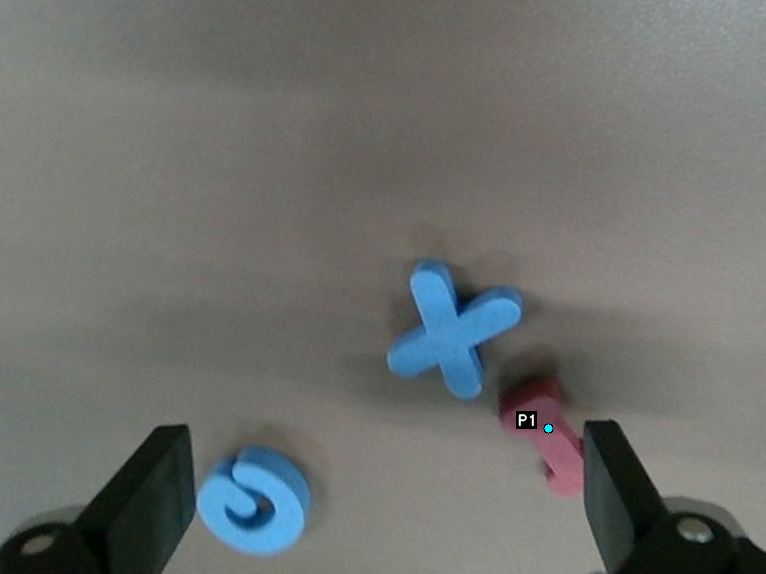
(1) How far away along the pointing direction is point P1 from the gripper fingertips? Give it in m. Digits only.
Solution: 0.010
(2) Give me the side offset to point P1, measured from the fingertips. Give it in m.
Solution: 0.041 to the right
